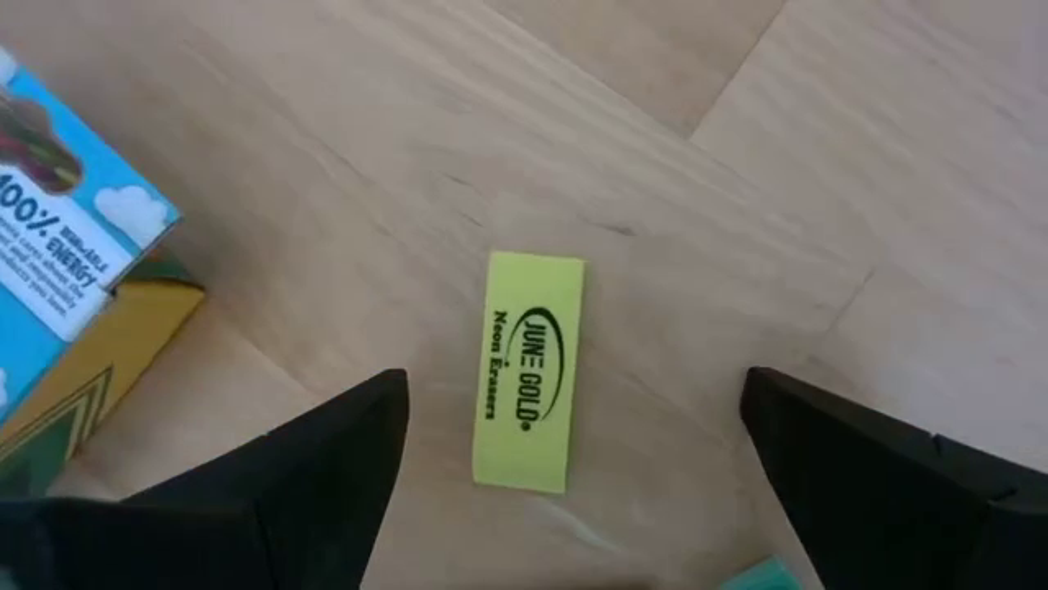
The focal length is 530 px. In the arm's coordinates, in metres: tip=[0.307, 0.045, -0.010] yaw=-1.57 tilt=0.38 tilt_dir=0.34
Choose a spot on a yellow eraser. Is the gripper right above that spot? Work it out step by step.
Yellow eraser: at (531, 369)
Where the gripper would land: (576, 388)
Error right in the image ≈ -0.009 m
Error up in the image ≈ 0.004 m
Image right, in the arm's axes = (cos(yaw), sin(yaw)) = (cos(-1.57), sin(-1.57)) = (0.001, -1.000)
Image up, in the arm's axes = (-sin(yaw), cos(yaw)) = (1.000, 0.001)
Move = error right × image right + error up × image up = -0.009 × (0.001, -1.000) + 0.004 × (1.000, 0.001) = (0.004, 0.009) m
New position = tip + move = (0.307, 0.045) + (0.004, 0.009) = (0.311, 0.054) m
Distance to move = √(0.004² + 0.009²) = 0.010 m
Lined up (within 0.02 m)? 0.010 < 0.02, so yes
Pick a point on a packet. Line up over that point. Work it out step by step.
Packet: at (67, 281)
Where the gripper would land: (576, 388)
Error right in the image ≈ -0.092 m
Error up in the image ≈ 0.021 m
Image right, in the arm's axes = (cos(yaw), sin(yaw)) = (cos(-1.57), sin(-1.57)) = (0.001, -1.000)
Image up, in the arm's axes = (-sin(yaw), cos(yaw)) = (1.000, 0.001)
Move = error right × image right + error up × image up = -0.092 × (0.001, -1.000) + 0.021 × (1.000, 0.001) = (0.021, 0.092) m
New position = tip + move = (0.307, 0.045) + (0.021, 0.092) = (0.328, 0.137) m
Distance to move = √(0.021² + 0.092²) = 0.094 m
Already lined up (within 0.02 m)? 0.094 ≥ 0.02, so no
